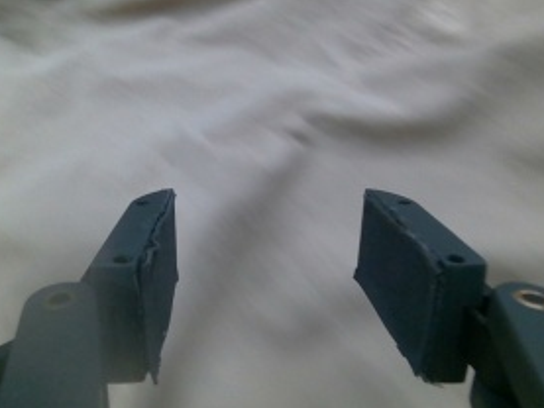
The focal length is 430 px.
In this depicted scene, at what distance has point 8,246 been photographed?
179mm

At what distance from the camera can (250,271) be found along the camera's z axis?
16.8cm

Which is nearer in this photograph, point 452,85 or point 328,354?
point 328,354

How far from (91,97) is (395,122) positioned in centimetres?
16.1

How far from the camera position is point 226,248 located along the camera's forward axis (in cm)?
17.3

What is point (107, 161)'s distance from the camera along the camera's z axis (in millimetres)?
202

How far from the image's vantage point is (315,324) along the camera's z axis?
0.156 metres

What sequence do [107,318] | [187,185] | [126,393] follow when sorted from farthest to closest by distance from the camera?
[187,185] > [126,393] > [107,318]

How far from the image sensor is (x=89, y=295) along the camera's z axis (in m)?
0.066

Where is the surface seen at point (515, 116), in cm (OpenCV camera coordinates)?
(10.9, -4.0, 20.2)

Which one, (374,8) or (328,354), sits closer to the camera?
(328,354)

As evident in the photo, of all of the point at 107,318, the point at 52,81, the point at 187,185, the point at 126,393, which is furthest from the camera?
the point at 52,81

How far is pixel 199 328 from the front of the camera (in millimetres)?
157

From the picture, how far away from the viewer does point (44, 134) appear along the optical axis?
0.216 meters

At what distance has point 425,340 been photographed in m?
0.080

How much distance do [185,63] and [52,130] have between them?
8.2 centimetres

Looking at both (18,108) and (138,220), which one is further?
(18,108)

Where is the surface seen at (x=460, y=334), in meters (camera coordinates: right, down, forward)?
(0.033, 0.023, 0.079)

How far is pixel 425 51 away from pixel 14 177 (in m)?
0.218

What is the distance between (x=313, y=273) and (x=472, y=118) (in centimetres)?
10.7

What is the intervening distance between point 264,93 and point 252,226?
0.077 m

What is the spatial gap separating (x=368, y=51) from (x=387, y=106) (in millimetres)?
42

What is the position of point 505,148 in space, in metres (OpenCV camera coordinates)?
(0.100, -0.024, 0.193)
